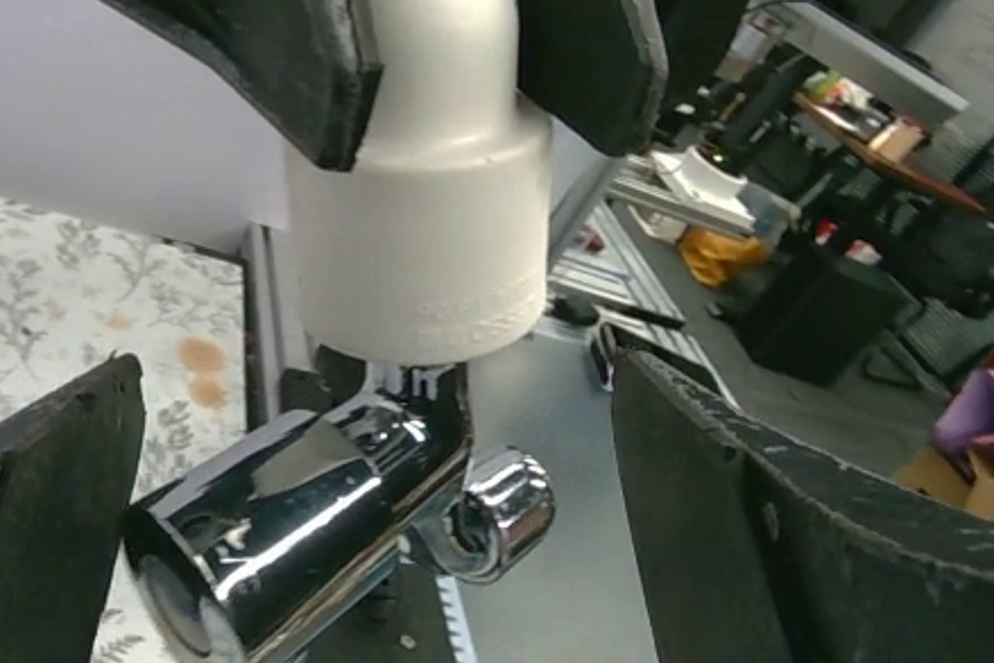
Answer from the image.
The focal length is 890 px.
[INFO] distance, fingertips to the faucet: 5 centimetres.
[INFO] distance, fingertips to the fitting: 6 centimetres.
